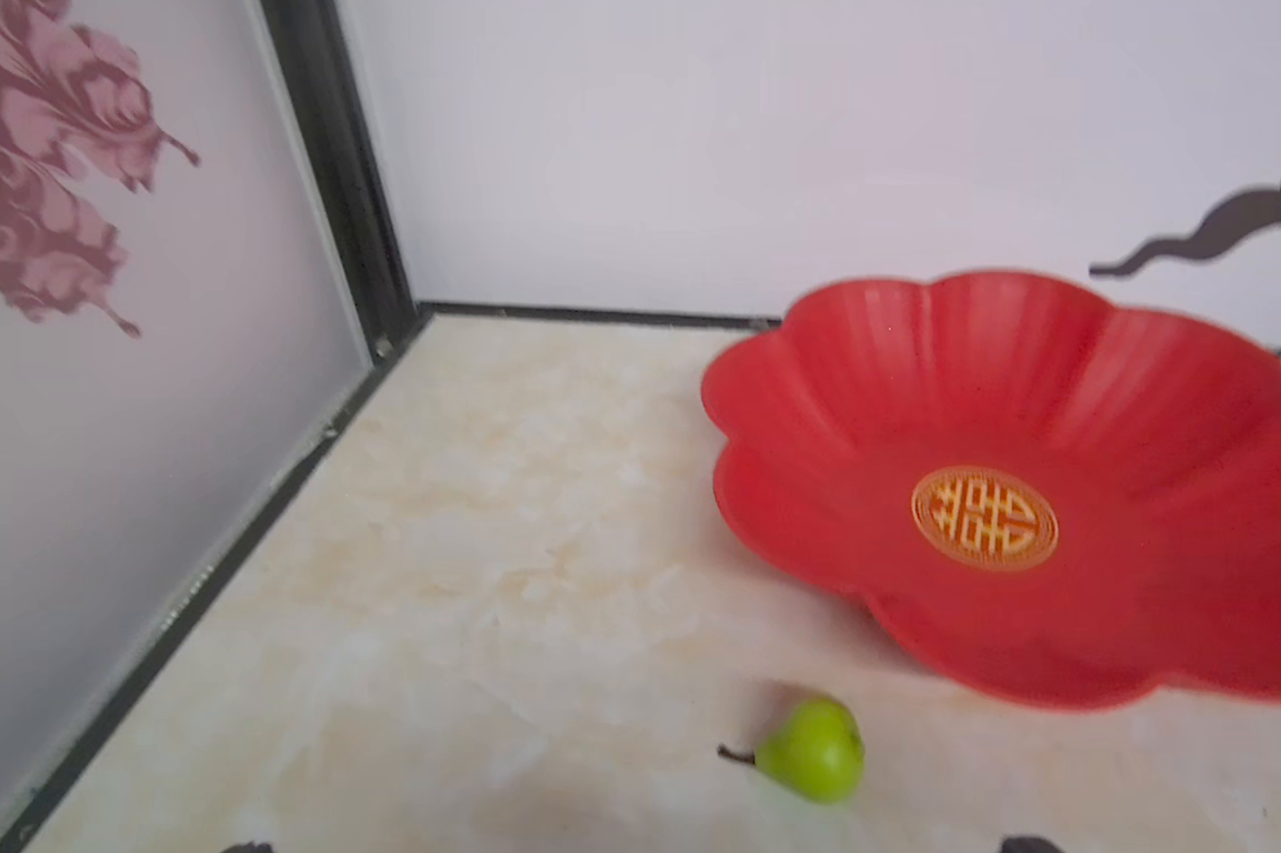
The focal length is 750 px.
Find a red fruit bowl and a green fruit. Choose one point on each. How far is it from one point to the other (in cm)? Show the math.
Red fruit bowl: at (1072, 483), depth ≈ 35.5 cm
Green fruit: at (812, 756), depth ≈ 23.2 cm
Offset across the image ≈ 17.2 cm
Depth offset = 35.5 − 23.2 = 12.3 cm
Total distance = √(offset across the image² + depth offset²) = √(17.2² + 12.3²) = 21.1 cm
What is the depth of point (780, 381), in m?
0.366
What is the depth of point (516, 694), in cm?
28.2
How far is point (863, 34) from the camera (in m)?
0.402
